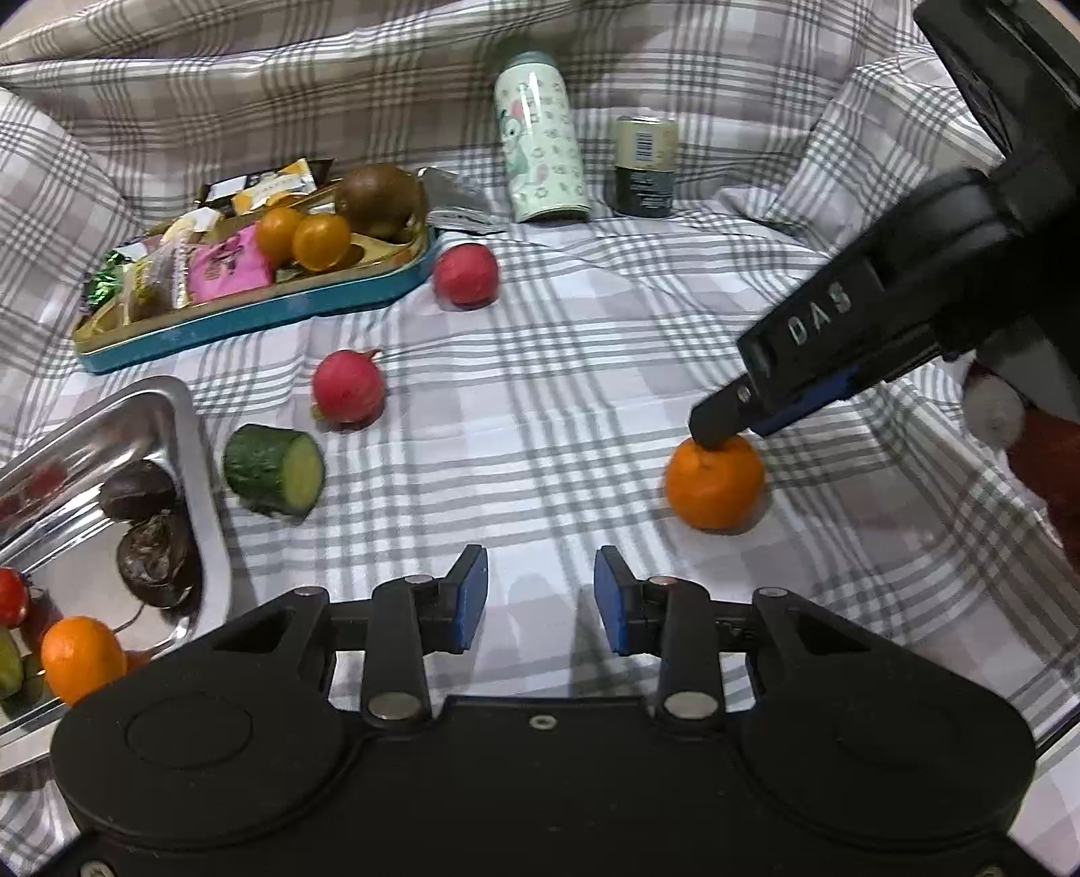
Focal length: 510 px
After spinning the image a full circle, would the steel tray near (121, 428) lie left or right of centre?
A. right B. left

B

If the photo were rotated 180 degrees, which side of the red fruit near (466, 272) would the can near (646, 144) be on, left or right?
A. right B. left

B

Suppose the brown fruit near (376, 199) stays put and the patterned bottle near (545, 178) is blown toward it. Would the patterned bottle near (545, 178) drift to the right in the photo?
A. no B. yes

A

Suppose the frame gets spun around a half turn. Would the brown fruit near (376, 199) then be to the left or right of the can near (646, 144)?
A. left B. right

B

